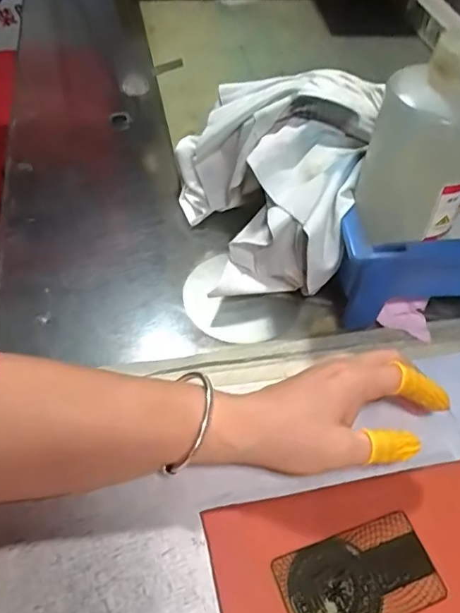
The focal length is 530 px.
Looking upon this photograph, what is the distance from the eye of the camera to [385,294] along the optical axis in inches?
14.82

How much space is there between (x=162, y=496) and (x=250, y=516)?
2.06 inches

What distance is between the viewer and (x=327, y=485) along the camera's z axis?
1.046 feet

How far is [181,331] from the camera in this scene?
0.396 meters

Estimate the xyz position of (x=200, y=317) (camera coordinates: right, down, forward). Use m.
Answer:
(-0.023, 0.008, 0.410)

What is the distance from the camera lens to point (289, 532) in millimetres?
296

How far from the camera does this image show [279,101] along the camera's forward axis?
1.295ft

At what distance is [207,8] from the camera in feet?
2.492

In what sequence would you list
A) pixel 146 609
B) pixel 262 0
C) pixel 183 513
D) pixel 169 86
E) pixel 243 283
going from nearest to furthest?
pixel 146 609, pixel 183 513, pixel 243 283, pixel 169 86, pixel 262 0

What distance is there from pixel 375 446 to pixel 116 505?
15.0 centimetres

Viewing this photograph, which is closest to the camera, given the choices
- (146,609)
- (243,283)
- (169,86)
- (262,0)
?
(146,609)

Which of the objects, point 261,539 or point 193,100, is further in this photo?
point 193,100

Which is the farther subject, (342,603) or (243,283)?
(243,283)

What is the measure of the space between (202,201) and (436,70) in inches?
9.27

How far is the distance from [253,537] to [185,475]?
5.3 cm

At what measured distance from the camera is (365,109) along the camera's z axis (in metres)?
0.393

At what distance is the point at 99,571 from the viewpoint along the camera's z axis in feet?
0.927

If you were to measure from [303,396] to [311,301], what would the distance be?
0.141 metres

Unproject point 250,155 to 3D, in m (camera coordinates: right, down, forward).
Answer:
(0.015, -0.113, 0.396)

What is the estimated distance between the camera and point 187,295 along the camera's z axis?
1.380 ft

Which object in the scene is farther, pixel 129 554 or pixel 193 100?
pixel 193 100

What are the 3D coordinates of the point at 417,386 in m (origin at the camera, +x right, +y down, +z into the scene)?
(0.112, 0.048, 0.315)

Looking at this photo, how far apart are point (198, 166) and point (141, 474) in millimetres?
267
